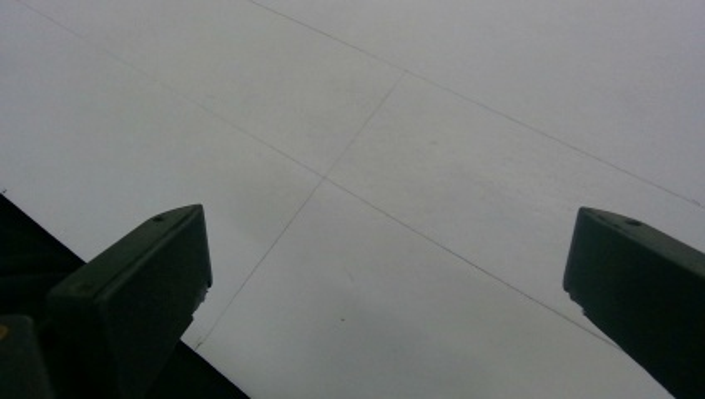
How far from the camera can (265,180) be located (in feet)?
0.682

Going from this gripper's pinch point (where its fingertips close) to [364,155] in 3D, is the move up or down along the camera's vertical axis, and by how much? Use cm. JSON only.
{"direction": "up", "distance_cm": 3.2}

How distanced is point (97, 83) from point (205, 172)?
110 millimetres

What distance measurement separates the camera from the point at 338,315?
6.97 inches

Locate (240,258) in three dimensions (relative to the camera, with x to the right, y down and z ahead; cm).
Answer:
(-5.9, 3.1, 19.0)

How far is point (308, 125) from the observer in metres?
0.222

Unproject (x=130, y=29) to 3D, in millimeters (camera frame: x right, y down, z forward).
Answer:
(-161, -124, 261)

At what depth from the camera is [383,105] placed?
226 millimetres

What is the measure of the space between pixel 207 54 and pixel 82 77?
86mm

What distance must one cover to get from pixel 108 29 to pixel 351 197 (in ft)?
0.736

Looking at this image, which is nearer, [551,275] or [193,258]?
[193,258]

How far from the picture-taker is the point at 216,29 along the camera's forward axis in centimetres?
25.8

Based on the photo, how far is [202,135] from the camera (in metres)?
0.222

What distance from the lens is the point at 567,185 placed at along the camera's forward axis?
0.653ft

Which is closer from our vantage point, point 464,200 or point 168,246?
point 168,246

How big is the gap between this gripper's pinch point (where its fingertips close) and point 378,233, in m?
0.081

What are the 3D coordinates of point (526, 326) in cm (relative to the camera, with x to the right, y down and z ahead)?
(8.3, 6.1, 17.2)

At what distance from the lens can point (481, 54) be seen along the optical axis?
239 millimetres

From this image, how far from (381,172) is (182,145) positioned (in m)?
0.122

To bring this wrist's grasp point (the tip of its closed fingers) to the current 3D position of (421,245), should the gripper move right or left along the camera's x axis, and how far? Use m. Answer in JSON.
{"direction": "right", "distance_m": 0.028}

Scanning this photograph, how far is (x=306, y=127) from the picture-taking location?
0.726 ft

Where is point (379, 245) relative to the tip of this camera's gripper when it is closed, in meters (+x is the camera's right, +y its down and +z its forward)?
(0.006, 0.018, 0.078)

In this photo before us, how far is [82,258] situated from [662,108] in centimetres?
34.4

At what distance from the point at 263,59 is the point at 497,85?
155 millimetres

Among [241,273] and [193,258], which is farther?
[241,273]

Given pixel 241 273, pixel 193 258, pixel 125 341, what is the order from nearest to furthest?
pixel 125 341
pixel 193 258
pixel 241 273

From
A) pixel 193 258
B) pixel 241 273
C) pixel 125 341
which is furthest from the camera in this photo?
pixel 241 273
